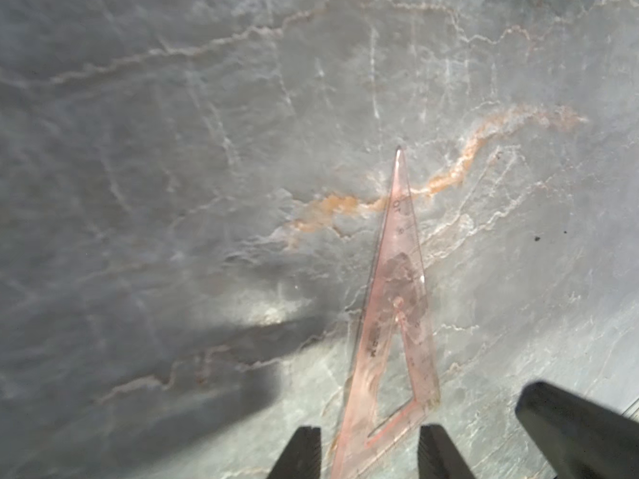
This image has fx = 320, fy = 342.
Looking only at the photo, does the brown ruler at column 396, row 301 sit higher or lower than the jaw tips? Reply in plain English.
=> The brown ruler at column 396, row 301 is higher in the photo.
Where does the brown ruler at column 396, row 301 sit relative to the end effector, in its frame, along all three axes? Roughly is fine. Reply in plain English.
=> Approximately 13mm right, 19mm up and 42mm forward.
